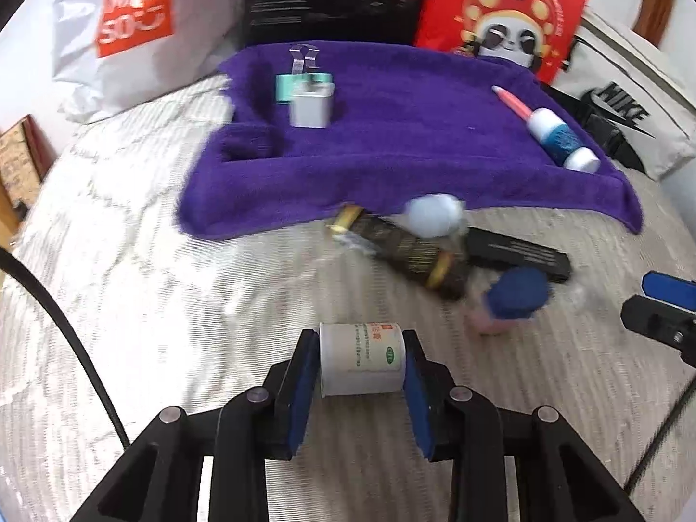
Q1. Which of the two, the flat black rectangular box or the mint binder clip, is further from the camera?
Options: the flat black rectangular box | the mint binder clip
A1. the mint binder clip

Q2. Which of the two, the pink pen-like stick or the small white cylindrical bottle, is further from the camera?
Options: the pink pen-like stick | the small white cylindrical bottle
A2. the pink pen-like stick

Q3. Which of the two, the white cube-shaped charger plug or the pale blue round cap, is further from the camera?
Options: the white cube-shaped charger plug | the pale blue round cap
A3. the white cube-shaped charger plug

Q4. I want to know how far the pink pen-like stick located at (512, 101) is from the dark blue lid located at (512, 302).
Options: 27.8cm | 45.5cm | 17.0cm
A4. 27.8cm

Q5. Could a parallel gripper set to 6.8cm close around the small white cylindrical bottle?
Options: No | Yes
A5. Yes

